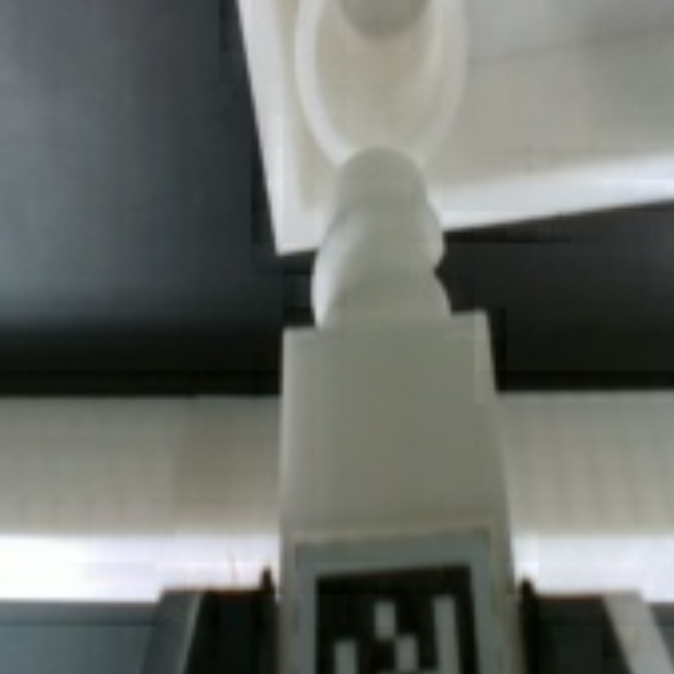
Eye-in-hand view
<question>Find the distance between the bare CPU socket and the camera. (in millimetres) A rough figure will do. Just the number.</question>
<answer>not in the image</answer>
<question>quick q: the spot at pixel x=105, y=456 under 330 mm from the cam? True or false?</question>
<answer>true</answer>
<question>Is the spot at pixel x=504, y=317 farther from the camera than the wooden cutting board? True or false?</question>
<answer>not visible</answer>
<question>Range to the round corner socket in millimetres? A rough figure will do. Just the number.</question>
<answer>144</answer>
